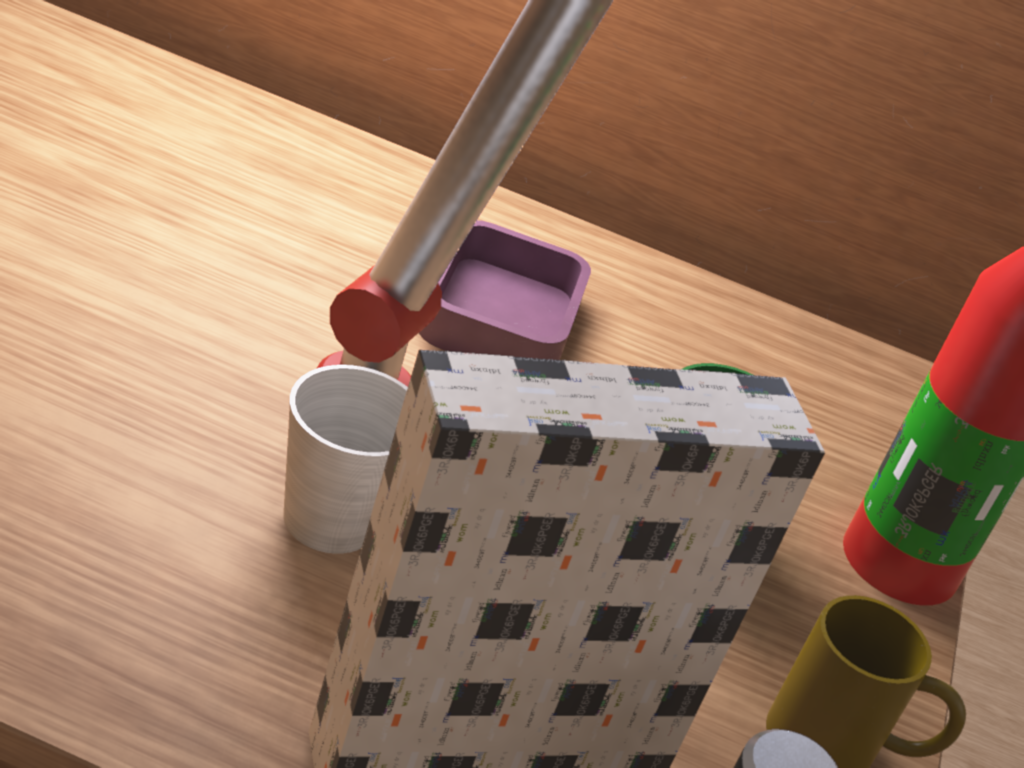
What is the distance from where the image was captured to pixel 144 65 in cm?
147.7

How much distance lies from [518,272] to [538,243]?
0.032 meters

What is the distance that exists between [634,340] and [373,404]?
13.16 inches

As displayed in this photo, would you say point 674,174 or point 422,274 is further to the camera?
point 674,174

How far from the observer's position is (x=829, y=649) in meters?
0.969

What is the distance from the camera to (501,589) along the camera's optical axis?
80.9 cm

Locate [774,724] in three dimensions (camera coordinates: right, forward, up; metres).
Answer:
(0.162, 1.023, -0.210)

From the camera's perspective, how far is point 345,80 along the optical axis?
1.531m

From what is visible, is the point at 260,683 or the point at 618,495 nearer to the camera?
the point at 618,495

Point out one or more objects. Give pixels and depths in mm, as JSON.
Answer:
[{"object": "cup", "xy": [328, 470], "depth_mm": 1002}, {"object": "mug", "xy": [856, 696], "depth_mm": 967}]

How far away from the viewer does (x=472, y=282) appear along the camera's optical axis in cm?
133.6

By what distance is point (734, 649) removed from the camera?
108.3 centimetres

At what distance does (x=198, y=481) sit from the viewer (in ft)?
3.526

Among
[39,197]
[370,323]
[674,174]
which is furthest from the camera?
[674,174]

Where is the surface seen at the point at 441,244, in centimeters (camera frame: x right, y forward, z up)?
(-4.5, 105.1, 8.8)

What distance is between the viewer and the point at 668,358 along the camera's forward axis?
1330mm

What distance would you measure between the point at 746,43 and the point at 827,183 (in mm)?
143

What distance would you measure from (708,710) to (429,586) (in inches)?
12.05
